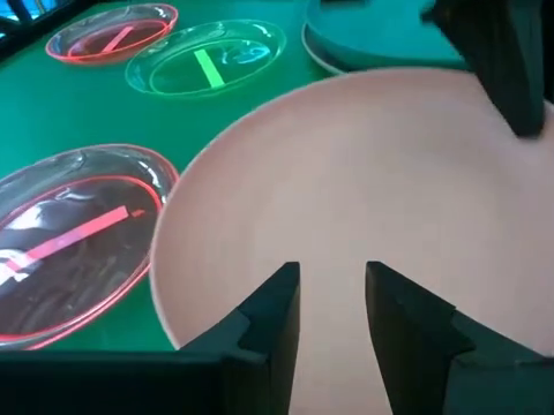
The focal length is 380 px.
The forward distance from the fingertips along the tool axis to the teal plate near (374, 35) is 27.1 centimetres.
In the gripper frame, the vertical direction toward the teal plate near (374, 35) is up.
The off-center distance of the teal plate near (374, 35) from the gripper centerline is 5.9 centimetres to the right.
